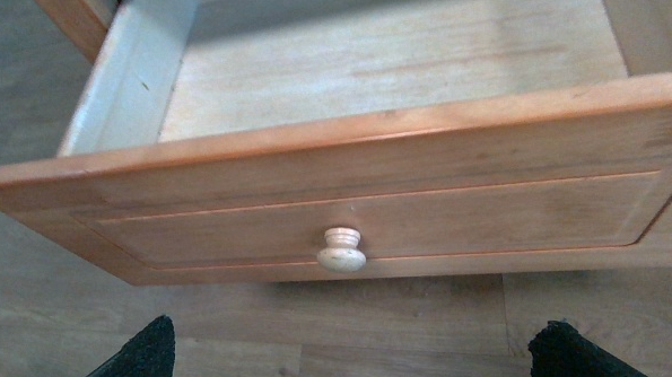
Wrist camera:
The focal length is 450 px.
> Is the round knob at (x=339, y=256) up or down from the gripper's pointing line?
It's down in the gripper's frame.
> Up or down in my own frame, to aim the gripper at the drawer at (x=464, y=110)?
Move the gripper up.
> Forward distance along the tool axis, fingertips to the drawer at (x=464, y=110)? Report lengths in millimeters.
I'd say 84mm.
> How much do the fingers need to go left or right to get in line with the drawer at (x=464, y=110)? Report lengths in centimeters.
Around 4.6cm right.
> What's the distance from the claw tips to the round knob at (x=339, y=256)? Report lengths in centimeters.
The round knob at (x=339, y=256) is 11.7cm away.
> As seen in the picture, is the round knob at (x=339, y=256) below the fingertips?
No.
